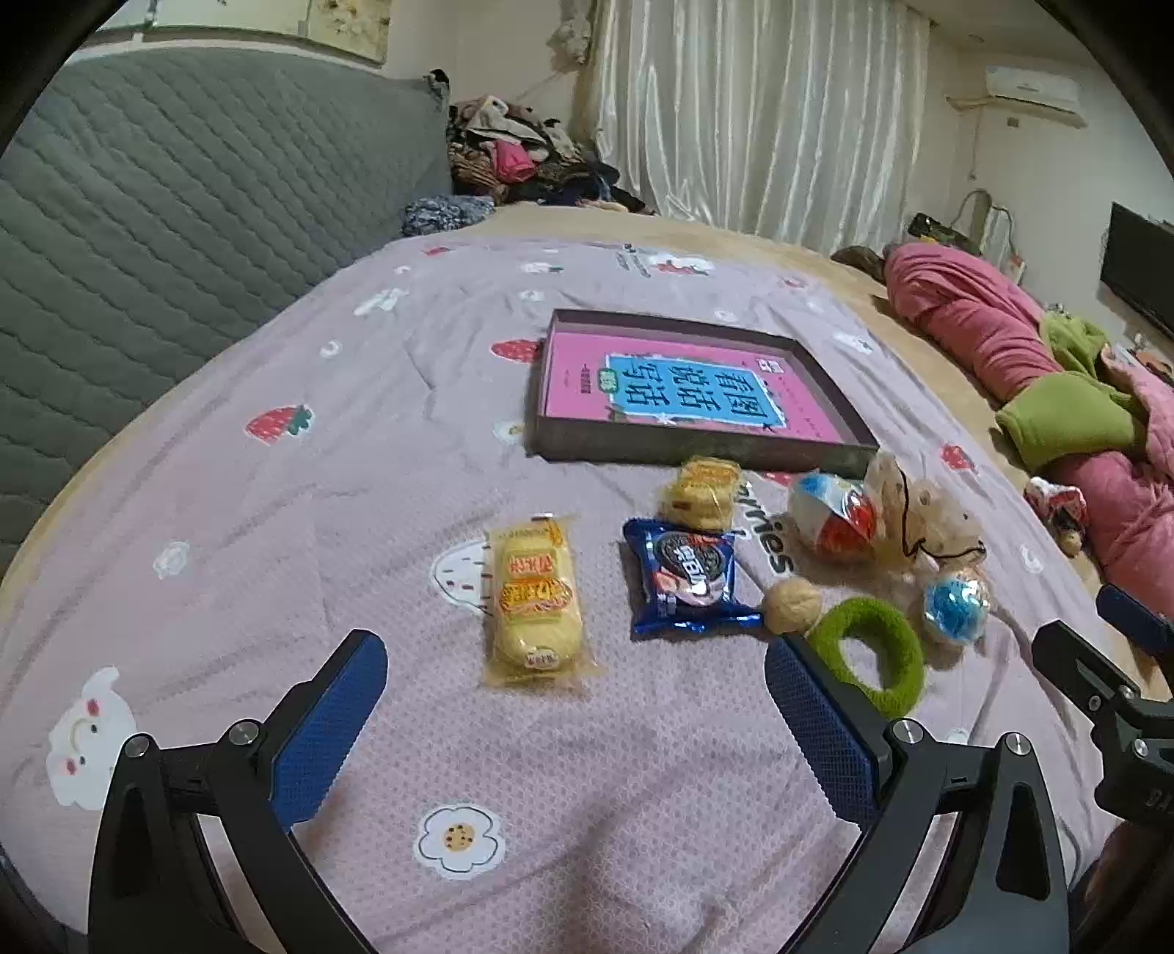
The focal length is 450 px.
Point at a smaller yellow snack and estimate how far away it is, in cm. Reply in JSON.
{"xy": [700, 495], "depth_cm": 26.3}
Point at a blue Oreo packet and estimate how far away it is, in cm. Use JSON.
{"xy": [686, 579], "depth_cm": 23.4}
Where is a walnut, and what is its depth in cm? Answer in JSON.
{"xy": [791, 602], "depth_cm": 21.8}
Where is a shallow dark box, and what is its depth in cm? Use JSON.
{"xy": [682, 450], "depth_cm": 34.0}
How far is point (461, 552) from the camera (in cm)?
25.6
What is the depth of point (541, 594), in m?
0.21
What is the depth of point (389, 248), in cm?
75.1
